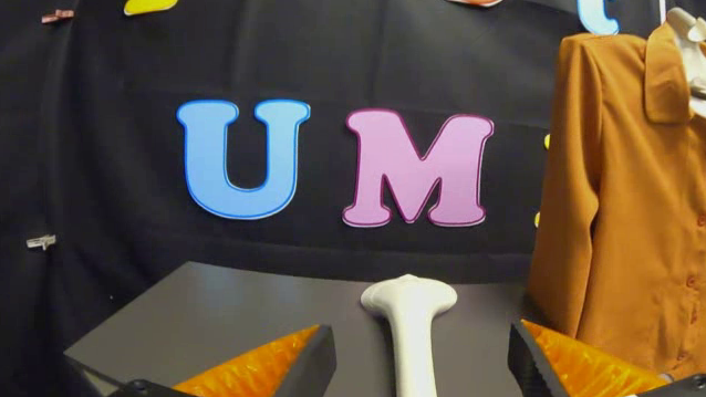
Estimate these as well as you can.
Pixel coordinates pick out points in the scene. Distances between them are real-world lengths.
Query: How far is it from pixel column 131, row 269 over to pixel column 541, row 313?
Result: 38.3 inches or so.
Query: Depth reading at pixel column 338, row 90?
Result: It's roughly 31.6 inches from the lens.
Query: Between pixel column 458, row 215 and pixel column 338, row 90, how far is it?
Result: I'd say 17.8 inches.
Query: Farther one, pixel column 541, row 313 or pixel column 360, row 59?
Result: That would be pixel column 360, row 59.
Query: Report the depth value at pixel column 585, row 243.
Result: Its depth is about 12.4 inches.
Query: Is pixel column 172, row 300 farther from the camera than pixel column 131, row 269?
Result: Nope
